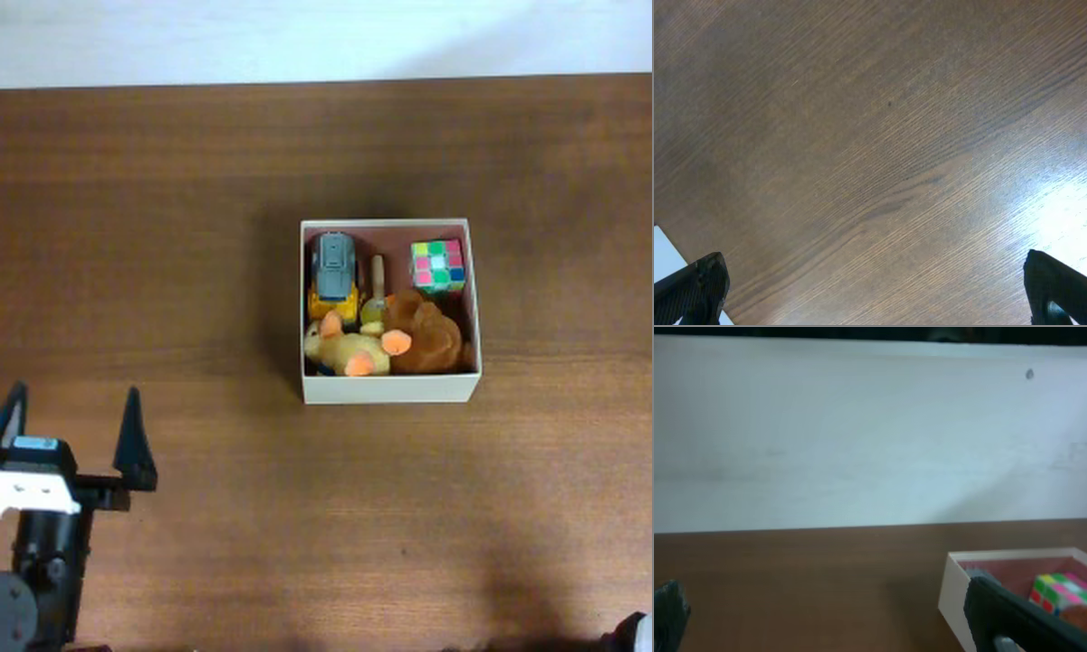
> Would lining up on the cube located at [1071, 592] mean heading right? (yes/no)
Yes
> What's the distance to the cube located at [1071, 592] from the camera position in centimetres? Leave out the unit.
37.3
